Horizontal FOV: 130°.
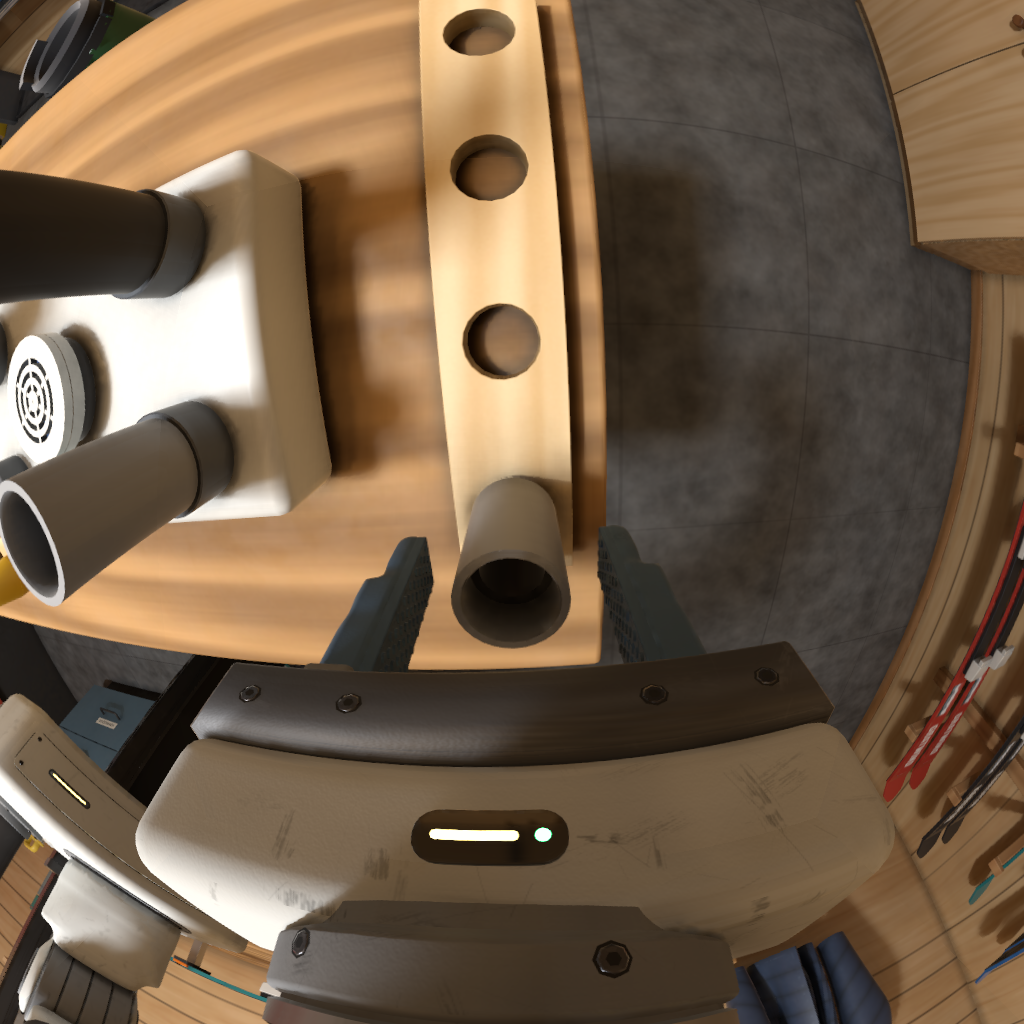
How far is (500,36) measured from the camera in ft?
0.411

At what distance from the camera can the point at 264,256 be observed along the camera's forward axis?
0.429 feet

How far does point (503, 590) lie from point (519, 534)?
3.3 centimetres

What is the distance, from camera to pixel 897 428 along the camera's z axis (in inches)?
37.86

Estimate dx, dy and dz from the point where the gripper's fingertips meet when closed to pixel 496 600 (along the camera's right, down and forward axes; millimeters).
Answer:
(-6, 16, -2)

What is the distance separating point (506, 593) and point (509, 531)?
0.104 feet

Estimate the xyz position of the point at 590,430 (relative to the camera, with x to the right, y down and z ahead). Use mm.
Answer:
(36, -37, 201)

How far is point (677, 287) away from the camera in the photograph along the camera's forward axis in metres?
0.869

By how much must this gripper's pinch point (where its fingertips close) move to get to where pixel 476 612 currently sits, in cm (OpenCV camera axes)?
(-1.2, 1.8, -1.5)

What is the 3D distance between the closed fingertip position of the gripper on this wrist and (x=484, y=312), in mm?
104

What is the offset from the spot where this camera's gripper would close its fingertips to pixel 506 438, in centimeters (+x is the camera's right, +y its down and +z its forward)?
(-0.3, -4.7, 2.4)

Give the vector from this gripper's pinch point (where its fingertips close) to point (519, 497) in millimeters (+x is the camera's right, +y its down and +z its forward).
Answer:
(2, -21, 5)

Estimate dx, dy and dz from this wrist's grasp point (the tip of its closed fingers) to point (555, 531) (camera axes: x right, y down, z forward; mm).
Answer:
(15, -9, -3)

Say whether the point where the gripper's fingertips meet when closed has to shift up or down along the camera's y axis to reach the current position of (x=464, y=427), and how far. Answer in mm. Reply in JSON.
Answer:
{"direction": "up", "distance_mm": 51}

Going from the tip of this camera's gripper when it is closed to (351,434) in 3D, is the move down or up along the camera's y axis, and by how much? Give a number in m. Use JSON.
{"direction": "up", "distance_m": 0.053}

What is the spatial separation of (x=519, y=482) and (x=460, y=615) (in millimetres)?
66

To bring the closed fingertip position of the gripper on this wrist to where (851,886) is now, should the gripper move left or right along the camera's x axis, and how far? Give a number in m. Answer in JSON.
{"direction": "right", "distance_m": 0.044}

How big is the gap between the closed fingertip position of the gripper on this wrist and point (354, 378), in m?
0.110

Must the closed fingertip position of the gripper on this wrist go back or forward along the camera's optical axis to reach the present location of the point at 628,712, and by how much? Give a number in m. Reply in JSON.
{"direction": "back", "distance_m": 0.100}

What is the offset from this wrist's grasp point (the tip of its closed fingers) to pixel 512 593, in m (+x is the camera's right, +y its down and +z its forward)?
(0.000, 0.014, -0.001)
